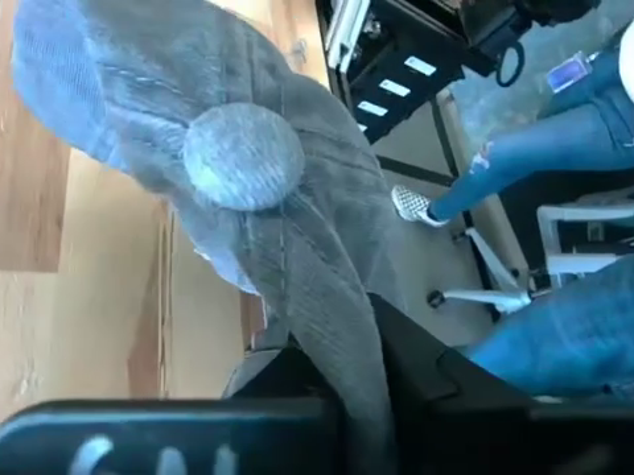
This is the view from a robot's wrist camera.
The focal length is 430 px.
Give the depth of the surface at <605, 375> relative to the camera. Give it in millimetres. 659
Find the distance between the round fabric button seen at <243, 156> and the surface at <1, 104>. Give it in millimetres. 187
Estimate the distance from the camera to the round fabric button seen at <243, 156>. Give it in millimetres. 84
Of the surface at <423, 305> and the surface at <241, 355>, which has the smaller depth? surface at <241, 355>
Along the viewing direction, how far away is the surface at <353, 36>, in millimetres? 372
